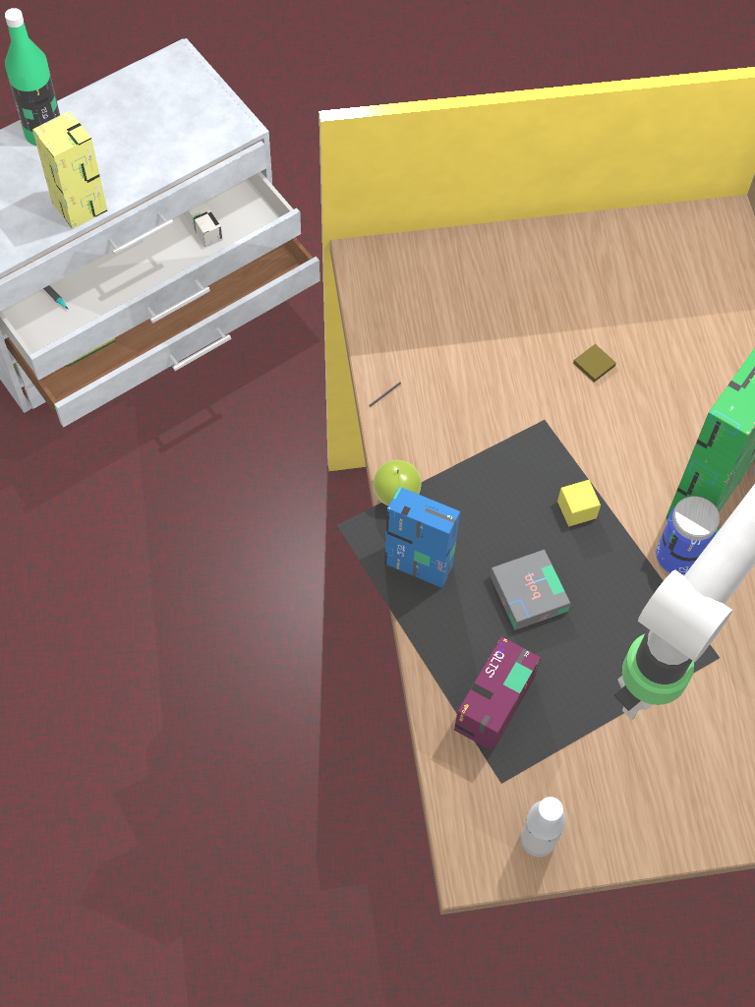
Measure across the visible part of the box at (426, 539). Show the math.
True span ~ 10.3 cm
Endpoints: (386, 523), (454, 551)
Apparent span = sqrt((454 - 386)**2 + (551 - 523)**2) = 74 px
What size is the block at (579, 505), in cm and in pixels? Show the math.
True span ~ 5.7 cm
Endpoints: (573, 484), (584, 521)
Apparent span = sqrt((584 - 573)**2 + (521 - 484)**2) = 39 px
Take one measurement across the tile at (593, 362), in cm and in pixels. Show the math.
True span ~ 4.6 cm
Endpoints: (584, 353), (605, 373)
Apparent span = sqrt((605 - 584)**2 + (373 - 353)**2) = 29 px
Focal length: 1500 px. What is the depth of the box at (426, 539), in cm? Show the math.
Distance = focal length * true span / apparent span = 1500 * 10.3 / 74 = 208.8 cm
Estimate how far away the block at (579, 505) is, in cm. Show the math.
Distance = focal length * true span / apparent span = 1500 * 5.7 / 39 = 219.2 cm
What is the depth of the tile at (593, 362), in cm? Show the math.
Distance = focal length * true span / apparent span = 1500 * 4.6 / 29 = 237.9 cm
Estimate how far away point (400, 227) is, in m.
2.415
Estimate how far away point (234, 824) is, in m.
2.739
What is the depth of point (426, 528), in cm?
199.5
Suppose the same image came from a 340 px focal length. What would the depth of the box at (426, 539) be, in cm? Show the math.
Distance = focal length * true span / apparent span = 340 * 10.3 / 74 = 47.3 cm
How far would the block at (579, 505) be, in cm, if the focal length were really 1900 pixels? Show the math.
Distance = focal length * true span / apparent span = 1900 * 5.7 / 39 = 277.7 cm
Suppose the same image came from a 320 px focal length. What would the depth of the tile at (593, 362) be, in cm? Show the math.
Distance = focal length * true span / apparent span = 320 * 4.6 / 29 = 50.8 cm
